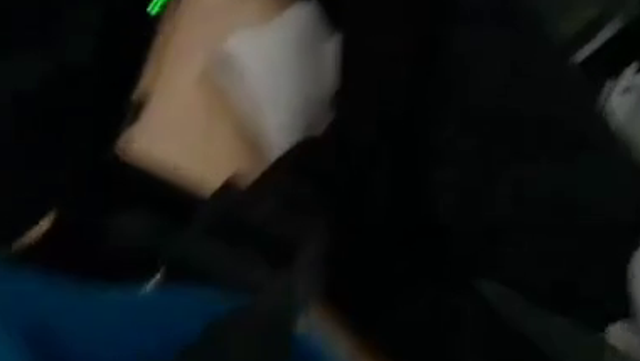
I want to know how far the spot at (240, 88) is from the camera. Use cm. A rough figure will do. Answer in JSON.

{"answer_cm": 31}

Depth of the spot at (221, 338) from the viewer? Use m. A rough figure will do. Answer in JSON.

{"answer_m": 0.08}

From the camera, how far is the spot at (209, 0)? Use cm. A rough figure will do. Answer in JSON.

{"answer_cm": 37}

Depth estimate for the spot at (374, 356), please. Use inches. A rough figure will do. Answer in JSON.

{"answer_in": 11}

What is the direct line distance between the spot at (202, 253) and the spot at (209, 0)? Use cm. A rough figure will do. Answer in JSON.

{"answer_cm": 28}

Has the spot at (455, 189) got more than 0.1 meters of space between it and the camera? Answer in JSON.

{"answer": true}

